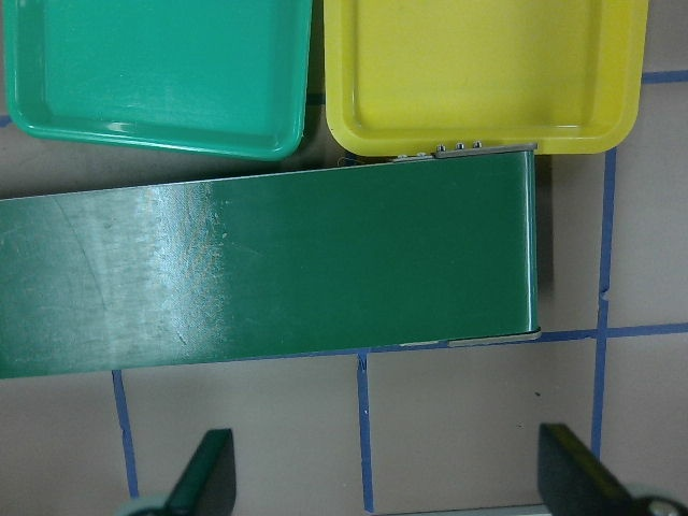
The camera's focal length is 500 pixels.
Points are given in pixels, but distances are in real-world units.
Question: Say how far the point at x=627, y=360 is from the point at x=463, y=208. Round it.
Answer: ~26 centimetres

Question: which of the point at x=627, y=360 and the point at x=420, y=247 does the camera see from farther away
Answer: the point at x=627, y=360

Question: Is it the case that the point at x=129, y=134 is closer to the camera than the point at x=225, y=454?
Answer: no

